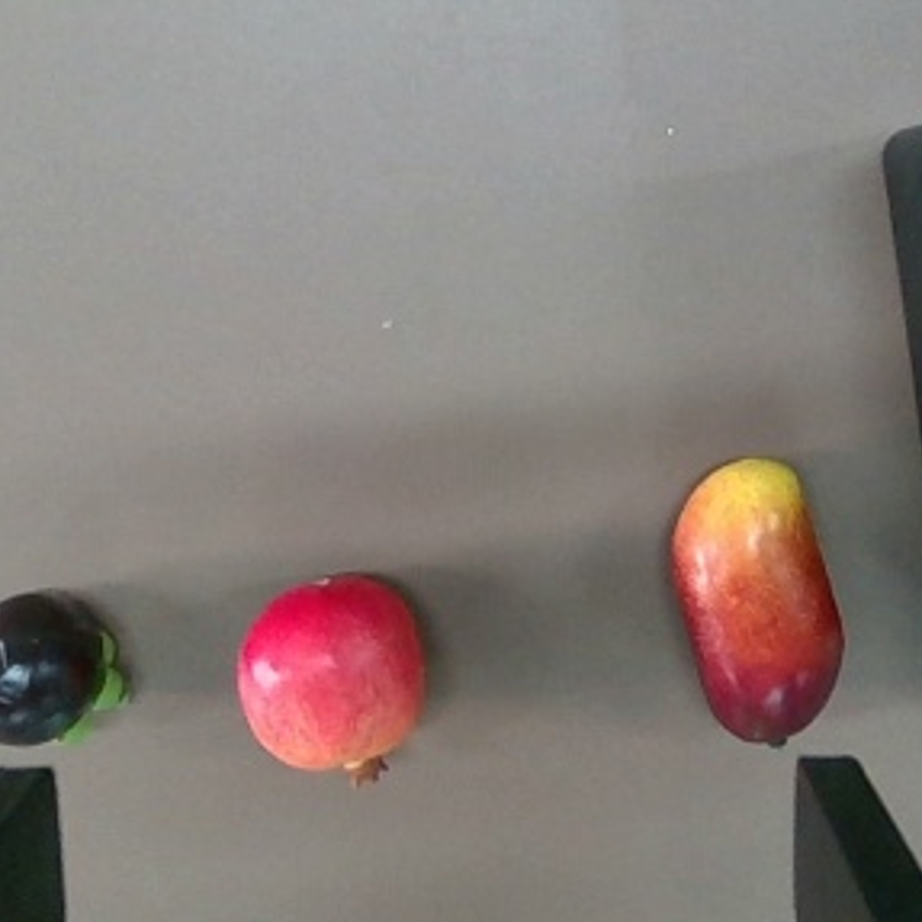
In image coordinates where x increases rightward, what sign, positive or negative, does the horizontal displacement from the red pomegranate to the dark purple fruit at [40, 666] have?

Negative.

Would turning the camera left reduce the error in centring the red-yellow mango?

No.

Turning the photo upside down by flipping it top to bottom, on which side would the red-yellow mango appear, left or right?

Right.

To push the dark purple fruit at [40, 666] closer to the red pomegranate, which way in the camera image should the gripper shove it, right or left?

Right.

